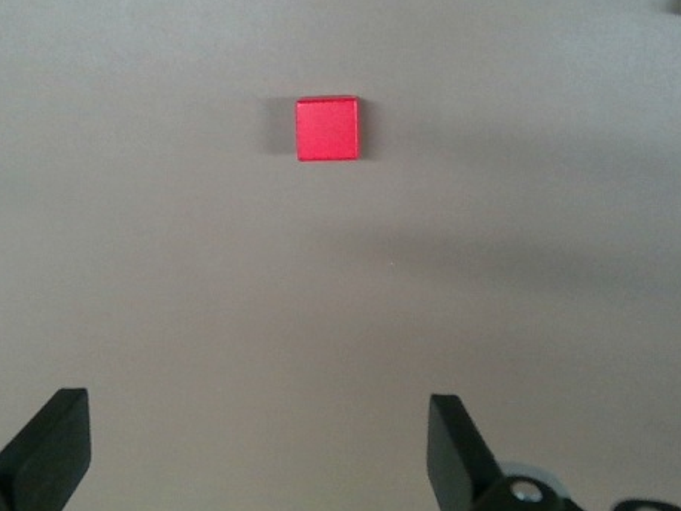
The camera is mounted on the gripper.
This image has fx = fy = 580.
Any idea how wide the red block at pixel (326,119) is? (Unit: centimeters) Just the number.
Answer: 5.0
